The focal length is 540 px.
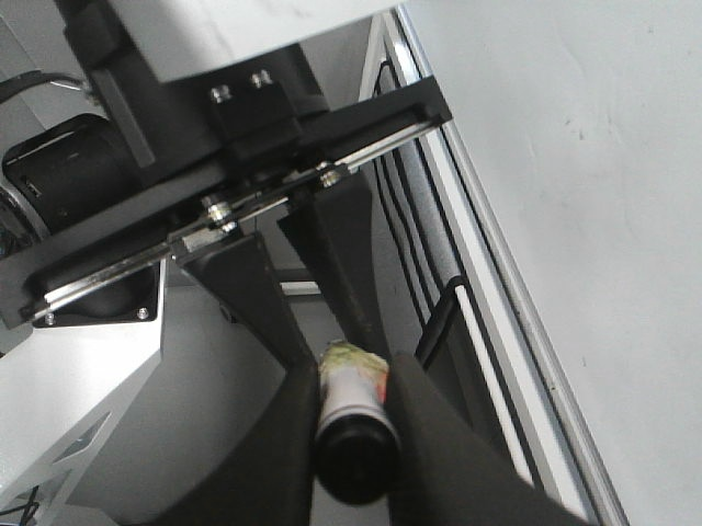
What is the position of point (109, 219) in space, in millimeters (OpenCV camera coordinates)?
(-66, -9, 145)

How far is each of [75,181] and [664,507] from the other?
0.38 m

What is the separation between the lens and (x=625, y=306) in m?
0.30

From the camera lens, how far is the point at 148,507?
1.00 metres

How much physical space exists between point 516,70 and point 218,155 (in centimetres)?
33.6

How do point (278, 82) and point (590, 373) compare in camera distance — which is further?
point (590, 373)

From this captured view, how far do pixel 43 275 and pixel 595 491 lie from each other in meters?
0.33

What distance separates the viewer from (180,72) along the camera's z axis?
0.327 feet

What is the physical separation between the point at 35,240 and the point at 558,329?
0.34m

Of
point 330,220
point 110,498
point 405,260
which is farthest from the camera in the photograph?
point 110,498

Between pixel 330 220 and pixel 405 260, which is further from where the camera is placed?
pixel 405 260

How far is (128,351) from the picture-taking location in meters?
0.42

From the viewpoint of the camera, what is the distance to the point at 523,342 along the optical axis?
421 millimetres

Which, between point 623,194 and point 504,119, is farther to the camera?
point 504,119

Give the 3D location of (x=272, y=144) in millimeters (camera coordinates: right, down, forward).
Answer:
(-22, -28, 141)

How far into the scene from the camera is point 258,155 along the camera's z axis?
141 mm

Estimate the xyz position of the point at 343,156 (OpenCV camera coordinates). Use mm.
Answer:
(-4, -31, 175)

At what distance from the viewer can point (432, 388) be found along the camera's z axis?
0.316 ft

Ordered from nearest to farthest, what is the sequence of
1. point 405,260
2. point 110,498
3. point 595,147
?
point 595,147 → point 405,260 → point 110,498

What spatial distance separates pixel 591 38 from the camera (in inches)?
12.92

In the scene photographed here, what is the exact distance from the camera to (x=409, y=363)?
105mm

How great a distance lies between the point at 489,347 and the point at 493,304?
2.04 inches
